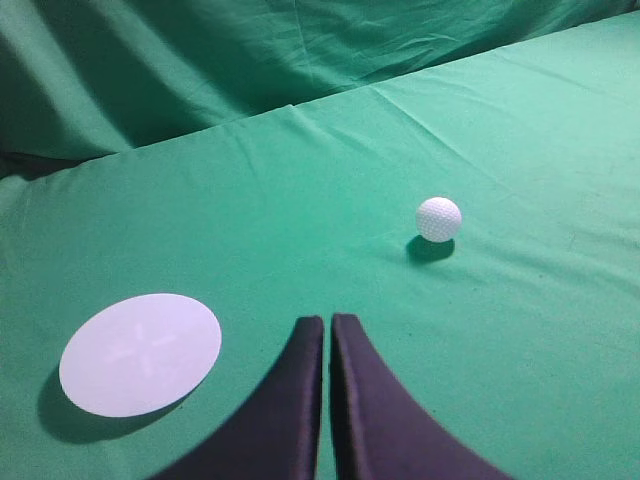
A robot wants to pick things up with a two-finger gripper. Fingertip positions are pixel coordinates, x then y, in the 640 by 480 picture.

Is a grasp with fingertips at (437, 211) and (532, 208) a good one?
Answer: No

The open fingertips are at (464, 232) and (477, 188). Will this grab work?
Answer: No

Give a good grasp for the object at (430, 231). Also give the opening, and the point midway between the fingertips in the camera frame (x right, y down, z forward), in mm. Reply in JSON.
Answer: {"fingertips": [[399, 229], [478, 235]], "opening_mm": 69, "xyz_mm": [106, 9, 440]}

